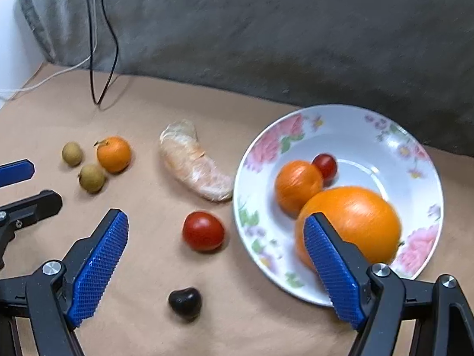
<question>Which is nearest the camera out of the floral white plate at 410,139 and the mandarin at 113,154? Tell me briefly.</question>
<answer>The floral white plate is in front.</answer>
<question>Measure how far the cherry tomato at 326,165 and the floral white plate at 410,139 are from each other. Tell me briefly.</question>
<answer>About 90 millimeters apart.</answer>
<question>For my lab report, what is the width of the red tomato at 203,230? Tell me briefly.</question>
<answer>roughly 33 millimeters</answer>
<question>Give the depth of the cherry tomato at 326,165 relative to the camera. Tell me briefly.</question>
<answer>Looks like 206 millimeters.</answer>
<question>Which has the lower depth value, the dark fruit at 184,303 or the grey cloth-covered cushion at 298,14? Tell me briefly.</question>
<answer>the dark fruit</answer>
